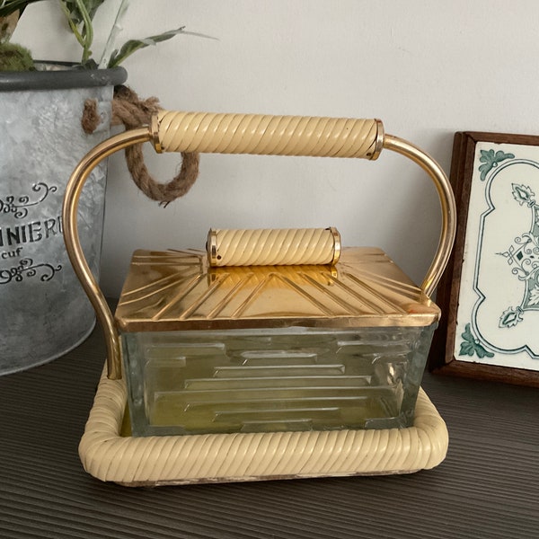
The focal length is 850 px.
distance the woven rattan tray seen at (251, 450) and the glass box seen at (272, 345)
Best guess: 0.046 meters.
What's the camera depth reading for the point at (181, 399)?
0.383 meters or so.
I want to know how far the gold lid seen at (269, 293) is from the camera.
Maybe 0.374 meters.
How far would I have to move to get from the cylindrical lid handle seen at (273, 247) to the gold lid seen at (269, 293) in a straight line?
They're about 0.033 meters apart.
